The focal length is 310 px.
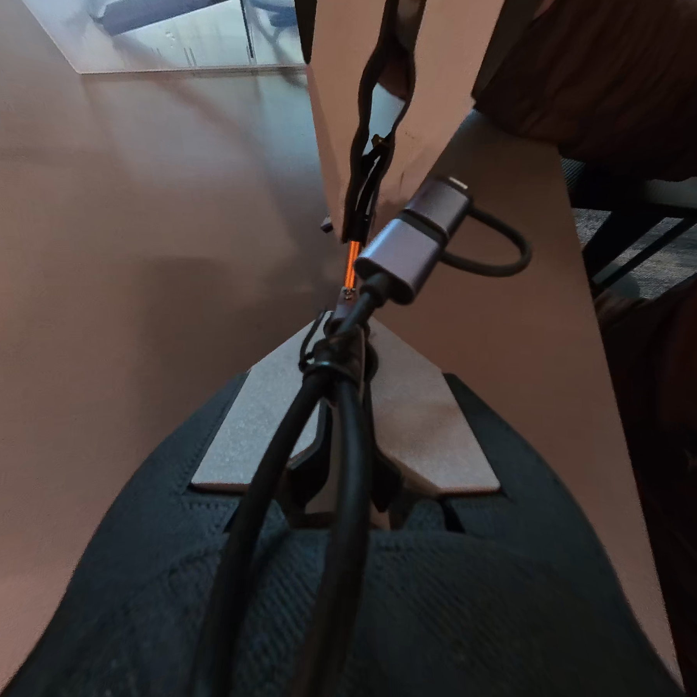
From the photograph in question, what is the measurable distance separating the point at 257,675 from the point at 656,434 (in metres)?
0.324

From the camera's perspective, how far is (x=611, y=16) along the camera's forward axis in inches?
7.03

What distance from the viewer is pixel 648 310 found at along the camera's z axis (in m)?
0.311

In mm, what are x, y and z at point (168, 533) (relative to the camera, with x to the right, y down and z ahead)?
(-33, 33, 57)

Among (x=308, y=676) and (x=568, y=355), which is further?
(x=568, y=355)

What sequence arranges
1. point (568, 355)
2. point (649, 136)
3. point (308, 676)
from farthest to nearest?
1. point (649, 136)
2. point (568, 355)
3. point (308, 676)

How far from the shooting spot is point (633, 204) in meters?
0.313

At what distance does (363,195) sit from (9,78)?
31.1cm

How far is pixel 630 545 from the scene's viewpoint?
148 mm

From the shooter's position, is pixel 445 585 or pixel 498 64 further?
pixel 498 64

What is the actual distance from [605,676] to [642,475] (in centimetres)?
29.6

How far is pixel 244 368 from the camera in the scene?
0.166 m

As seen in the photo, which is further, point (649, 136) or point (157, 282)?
point (649, 136)

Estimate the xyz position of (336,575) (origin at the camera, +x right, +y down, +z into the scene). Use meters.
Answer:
(-0.002, 0.033, 0.046)

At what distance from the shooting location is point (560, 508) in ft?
0.201

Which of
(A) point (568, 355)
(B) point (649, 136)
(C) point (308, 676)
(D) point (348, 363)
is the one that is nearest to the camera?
(C) point (308, 676)

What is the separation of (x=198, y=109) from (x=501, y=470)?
0.983 feet

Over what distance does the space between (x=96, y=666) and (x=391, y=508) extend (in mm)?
55

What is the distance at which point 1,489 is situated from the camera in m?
0.141

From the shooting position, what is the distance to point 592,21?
0.590 feet

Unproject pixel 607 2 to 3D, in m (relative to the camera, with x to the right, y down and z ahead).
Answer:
(0.149, -0.200, 0.174)

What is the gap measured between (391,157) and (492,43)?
4.6 centimetres

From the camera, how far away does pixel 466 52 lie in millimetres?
103
